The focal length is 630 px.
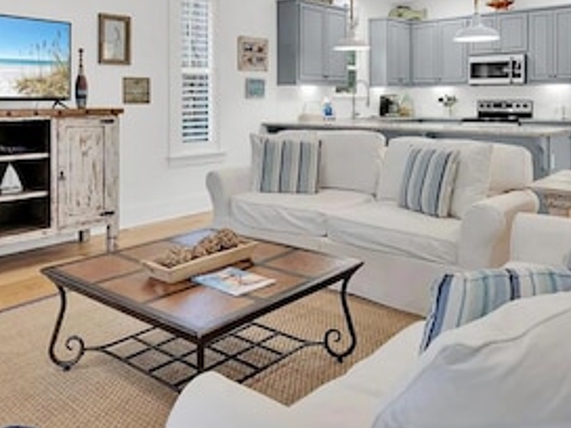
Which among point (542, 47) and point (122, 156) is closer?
point (122, 156)

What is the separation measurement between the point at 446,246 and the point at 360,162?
122 cm

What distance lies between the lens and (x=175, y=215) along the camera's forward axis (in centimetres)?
609

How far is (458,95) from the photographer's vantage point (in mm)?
8503

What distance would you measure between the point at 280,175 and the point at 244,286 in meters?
1.87

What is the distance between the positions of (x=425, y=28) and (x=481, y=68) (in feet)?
3.45

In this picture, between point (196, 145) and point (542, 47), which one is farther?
point (542, 47)

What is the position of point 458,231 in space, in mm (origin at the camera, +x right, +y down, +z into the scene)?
(877, 82, 3266)

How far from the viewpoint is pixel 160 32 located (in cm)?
570

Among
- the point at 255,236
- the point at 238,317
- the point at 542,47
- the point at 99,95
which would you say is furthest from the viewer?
the point at 542,47

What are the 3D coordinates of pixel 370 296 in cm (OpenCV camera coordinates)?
(47, 46, 363)

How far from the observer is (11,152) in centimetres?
428

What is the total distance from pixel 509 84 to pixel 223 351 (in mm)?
6181

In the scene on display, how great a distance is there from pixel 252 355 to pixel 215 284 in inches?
21.7

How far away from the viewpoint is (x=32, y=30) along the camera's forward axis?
459cm

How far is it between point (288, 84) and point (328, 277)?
4.86m

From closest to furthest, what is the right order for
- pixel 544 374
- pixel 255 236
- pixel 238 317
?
pixel 544 374
pixel 238 317
pixel 255 236

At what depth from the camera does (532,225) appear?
9.07 feet

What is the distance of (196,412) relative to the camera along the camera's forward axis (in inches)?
43.2

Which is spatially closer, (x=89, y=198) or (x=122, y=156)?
(x=89, y=198)

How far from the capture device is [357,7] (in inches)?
321

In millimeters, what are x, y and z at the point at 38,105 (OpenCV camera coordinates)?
(-1927, -848, 4742)

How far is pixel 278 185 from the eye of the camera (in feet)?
14.0
